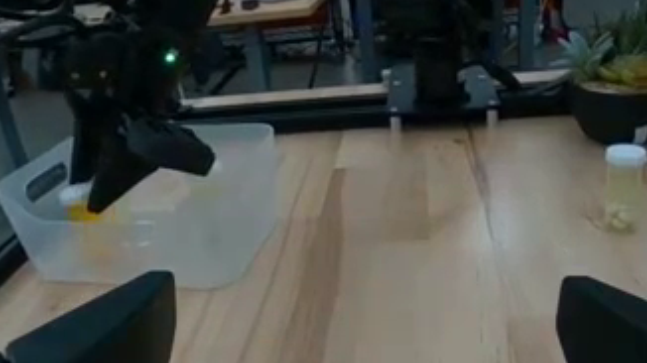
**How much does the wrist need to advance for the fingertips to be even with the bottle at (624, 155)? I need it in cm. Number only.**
34.4

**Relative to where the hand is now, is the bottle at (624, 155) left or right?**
right

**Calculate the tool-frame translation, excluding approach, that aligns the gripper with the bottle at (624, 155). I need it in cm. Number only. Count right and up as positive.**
(20.3, -7.1)

